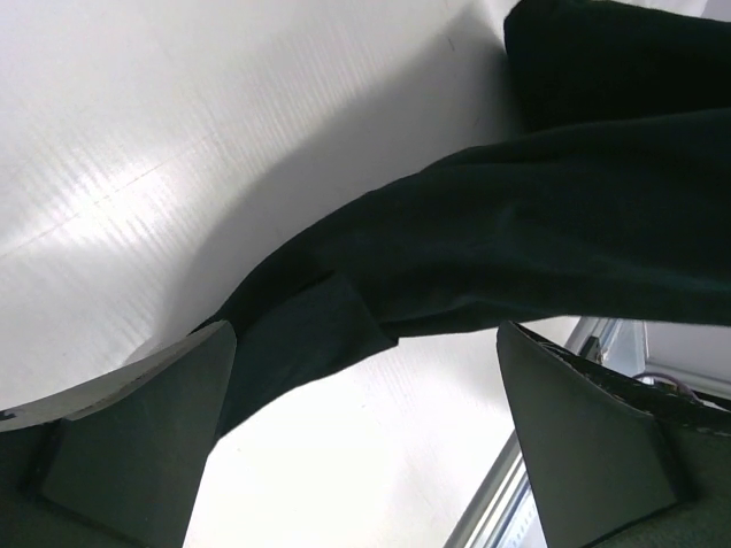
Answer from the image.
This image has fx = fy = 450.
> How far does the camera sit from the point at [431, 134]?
The distance between the lens and the point at [431, 134] is 14.0in.
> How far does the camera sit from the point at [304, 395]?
The distance between the lens and the point at [304, 395] is 11.8in.
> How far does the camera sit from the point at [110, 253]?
The distance between the lens and the point at [110, 253] is 8.2in.
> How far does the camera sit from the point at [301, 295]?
The distance between the lens and the point at [301, 295] is 10.1in.
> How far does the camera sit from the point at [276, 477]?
The distance between the lens and the point at [276, 477] is 11.5in.
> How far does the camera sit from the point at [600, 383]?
The distance between the lens and the point at [600, 383] is 3.6in.
